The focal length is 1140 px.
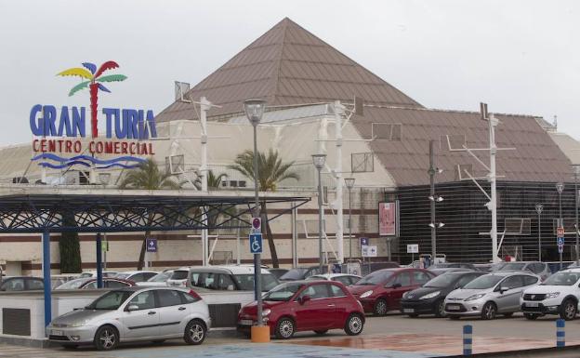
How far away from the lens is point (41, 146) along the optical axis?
53.2 m

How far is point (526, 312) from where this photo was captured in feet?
113

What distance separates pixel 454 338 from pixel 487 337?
0.82 meters

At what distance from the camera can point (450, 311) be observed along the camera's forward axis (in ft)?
116

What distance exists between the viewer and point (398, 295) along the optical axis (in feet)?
128

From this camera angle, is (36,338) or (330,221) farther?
(330,221)

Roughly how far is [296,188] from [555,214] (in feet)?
60.9

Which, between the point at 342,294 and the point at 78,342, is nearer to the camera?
the point at 78,342

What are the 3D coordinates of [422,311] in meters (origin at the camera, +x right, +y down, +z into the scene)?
(4.29, 4.30, 36.78)

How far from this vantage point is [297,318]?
95.1 ft

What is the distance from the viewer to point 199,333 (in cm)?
2742

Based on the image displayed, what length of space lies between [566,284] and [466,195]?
42004 millimetres

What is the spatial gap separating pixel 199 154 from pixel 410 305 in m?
42.4

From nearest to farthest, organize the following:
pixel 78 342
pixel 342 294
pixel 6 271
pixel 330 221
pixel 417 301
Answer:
pixel 78 342, pixel 342 294, pixel 417 301, pixel 6 271, pixel 330 221

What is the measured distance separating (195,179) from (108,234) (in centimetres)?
681

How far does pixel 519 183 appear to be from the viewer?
3071 inches

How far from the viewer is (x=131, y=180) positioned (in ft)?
219

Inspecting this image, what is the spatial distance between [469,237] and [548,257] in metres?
7.09

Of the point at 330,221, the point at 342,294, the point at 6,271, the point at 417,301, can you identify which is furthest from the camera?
the point at 330,221

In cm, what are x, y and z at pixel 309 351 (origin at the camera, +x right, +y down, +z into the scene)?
(44, 378, 2495)

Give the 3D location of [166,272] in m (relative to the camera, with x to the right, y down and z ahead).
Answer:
(-5.04, 3.84, 46.50)

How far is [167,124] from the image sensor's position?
78.6 meters
